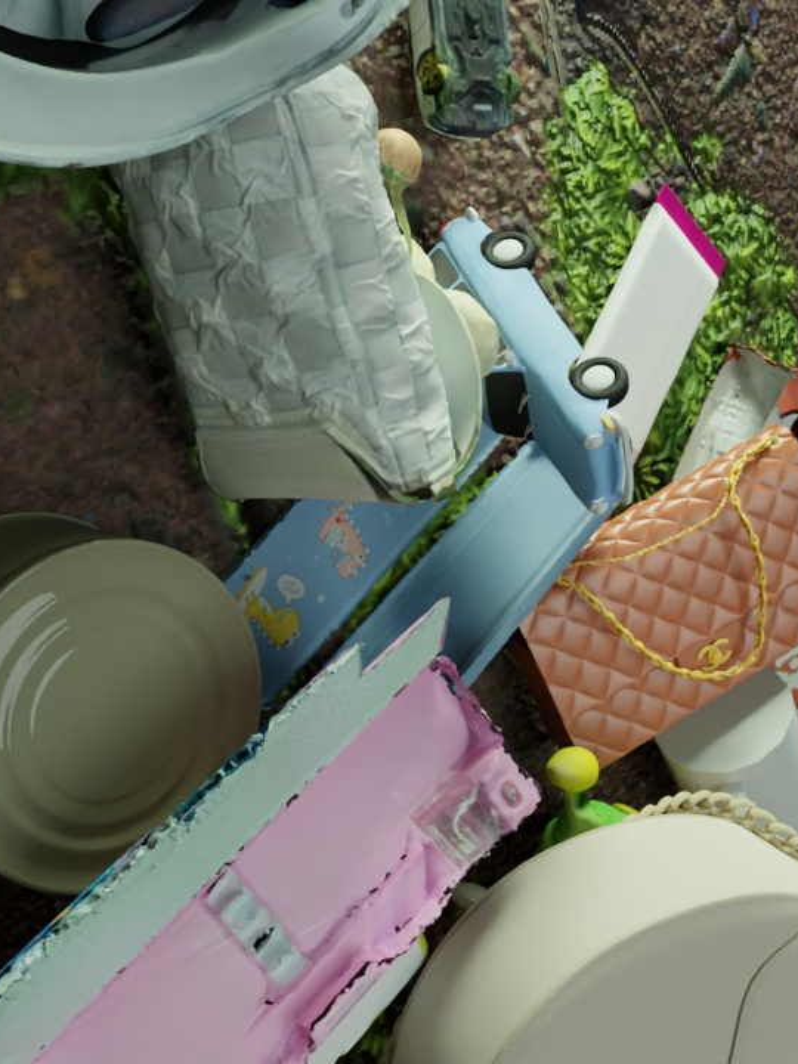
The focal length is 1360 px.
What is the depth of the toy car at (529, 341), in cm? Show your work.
Endpoints: (467, 212), (614, 508)
Actual size ~ 14.2 cm
Size in pixels = sqrt((614 - 467)**2 + (508 - 212)**2) = 330 px
Distance = focal length * actual size / size in pixels = 1360 * 14.2 / 330 = 58.5 cm
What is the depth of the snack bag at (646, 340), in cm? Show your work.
Endpoints: (665, 186), (629, 463)
Actual size ~ 14.6 cm
Size in pixels = sqrt((665 - 629)**2 + (463 - 186)**2) = 279 px
Distance = focal length * actual size / size in pixels = 1360 * 14.6 / 279 = 71.2 cm
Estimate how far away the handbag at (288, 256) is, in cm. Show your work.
Endpoints: (288, 90), (413, 500)
Actual size ~ 16.5 cm
Size in pixels = sqrt((413 - 288)**2 + (500 - 90)**2) = 429 px
Distance = focal length * actual size / size in pixels = 1360 * 16.5 / 429 = 52.3 cm
